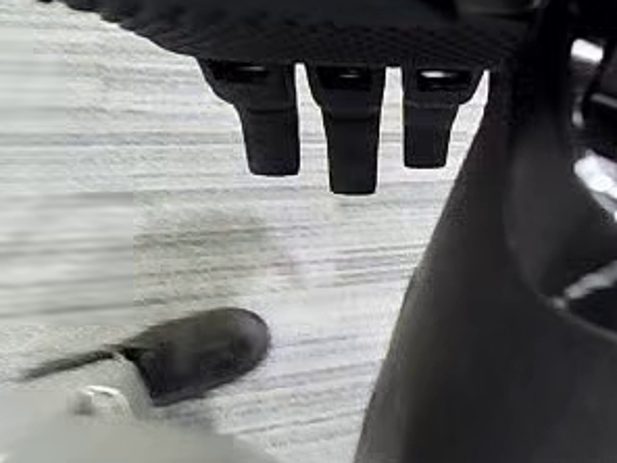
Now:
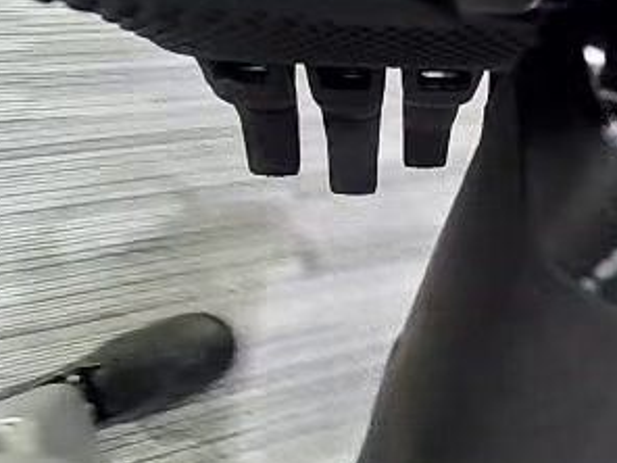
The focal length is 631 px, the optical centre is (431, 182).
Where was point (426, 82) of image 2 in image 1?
on the gripper
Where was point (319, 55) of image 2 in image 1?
on the gripper
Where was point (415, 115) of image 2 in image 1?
on the gripper
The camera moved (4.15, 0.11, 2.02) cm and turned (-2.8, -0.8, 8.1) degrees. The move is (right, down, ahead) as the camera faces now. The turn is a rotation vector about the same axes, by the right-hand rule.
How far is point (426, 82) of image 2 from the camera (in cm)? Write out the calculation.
In image 1: it moves with the camera, so can't triangulate
Depth: about 12.0 cm
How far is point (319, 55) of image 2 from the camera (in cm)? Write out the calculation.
In image 1: it moves with the camera, so can't triangulate
Depth: about 8.7 cm
